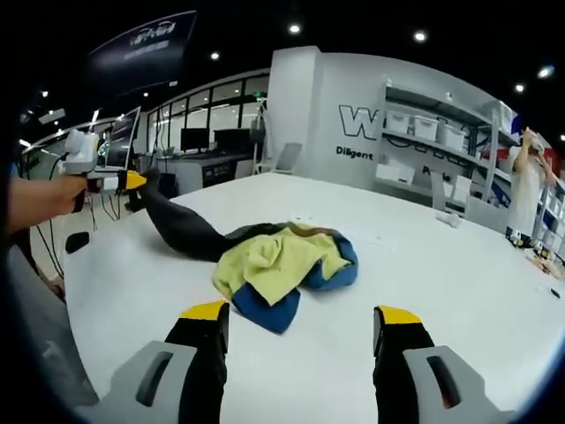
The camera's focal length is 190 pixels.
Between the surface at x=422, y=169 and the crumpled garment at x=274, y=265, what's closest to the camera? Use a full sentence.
From the camera's viewpoint, the closer of the surface at x=422, y=169 and the crumpled garment at x=274, y=265 is the crumpled garment at x=274, y=265.

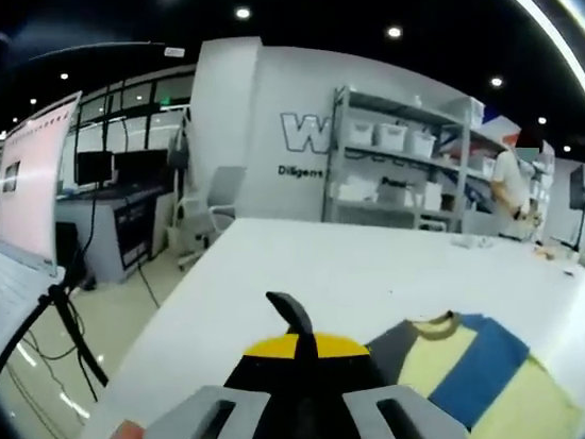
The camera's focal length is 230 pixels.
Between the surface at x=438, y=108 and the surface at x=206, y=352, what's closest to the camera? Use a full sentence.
From the camera's viewpoint, the closer of the surface at x=438, y=108 and the surface at x=206, y=352 is the surface at x=206, y=352.

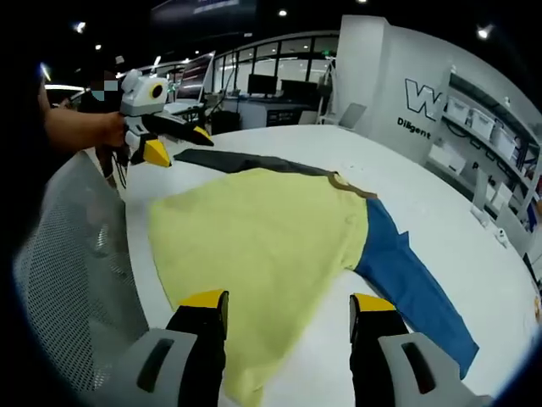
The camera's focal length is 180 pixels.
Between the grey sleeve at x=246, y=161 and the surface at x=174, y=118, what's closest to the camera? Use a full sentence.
From the camera's viewpoint, the closer of the grey sleeve at x=246, y=161 and the surface at x=174, y=118 is the surface at x=174, y=118.

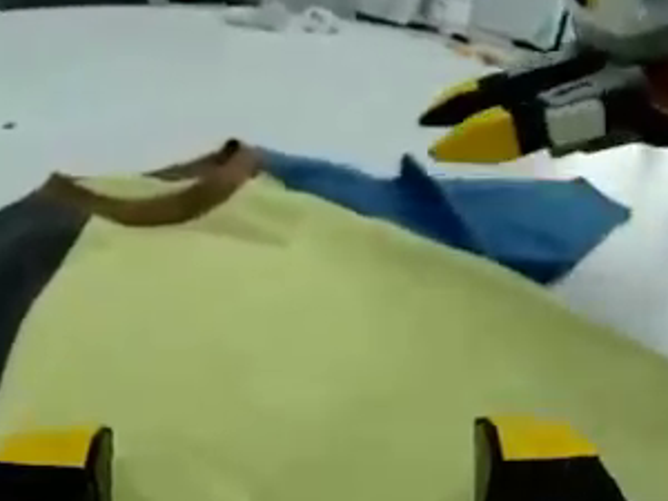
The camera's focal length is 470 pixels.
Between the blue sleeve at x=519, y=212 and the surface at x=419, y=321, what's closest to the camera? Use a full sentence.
From the camera's viewpoint, the closer of the blue sleeve at x=519, y=212 and the surface at x=419, y=321 is the surface at x=419, y=321.

